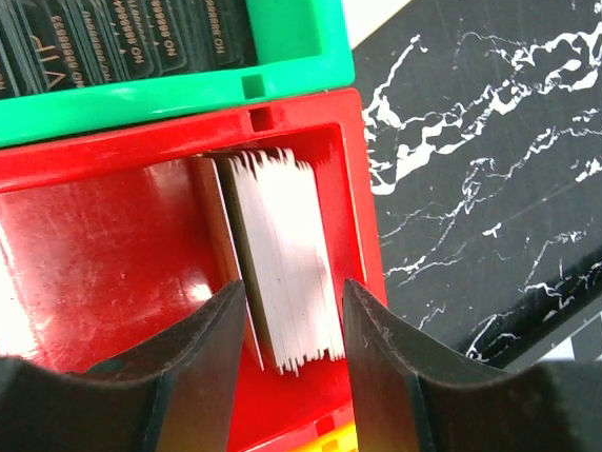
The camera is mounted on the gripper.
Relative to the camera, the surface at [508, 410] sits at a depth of 0.040 metres.
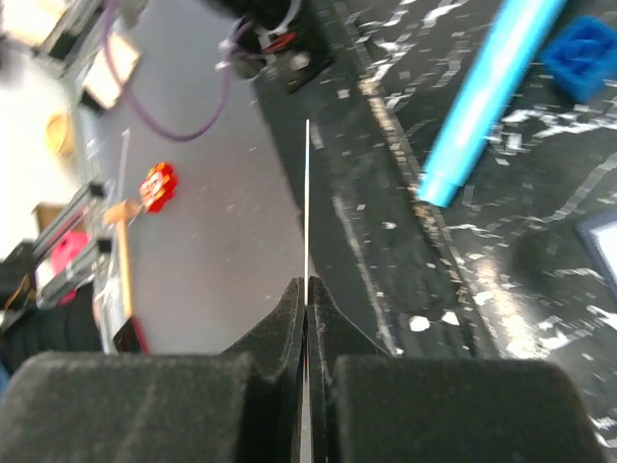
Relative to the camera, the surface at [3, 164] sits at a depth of 2.170 metres.
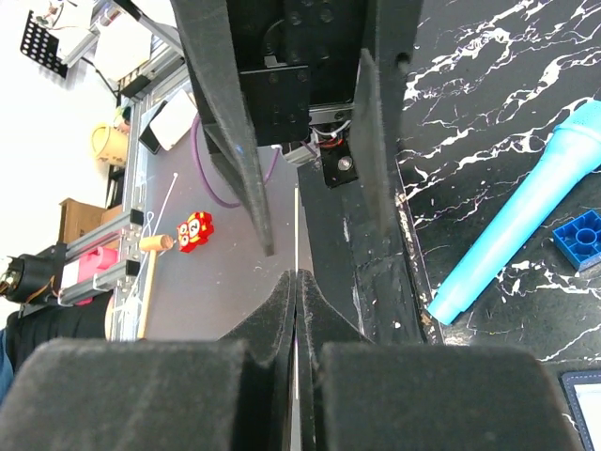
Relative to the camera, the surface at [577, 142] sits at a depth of 0.304 metres.
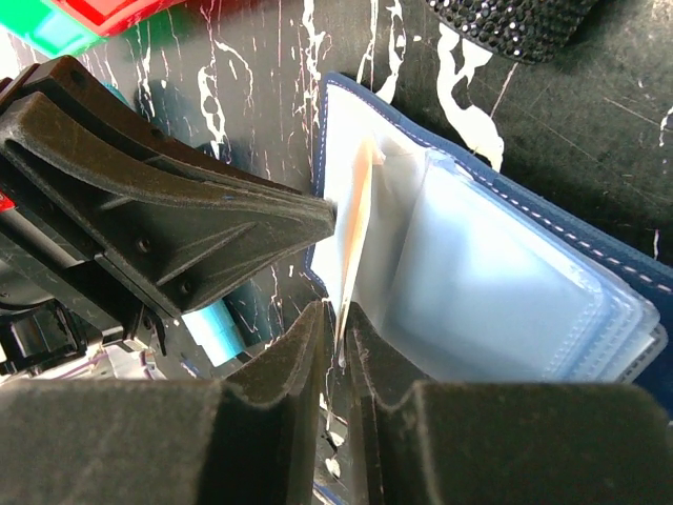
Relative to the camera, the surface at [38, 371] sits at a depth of 0.435 metres.
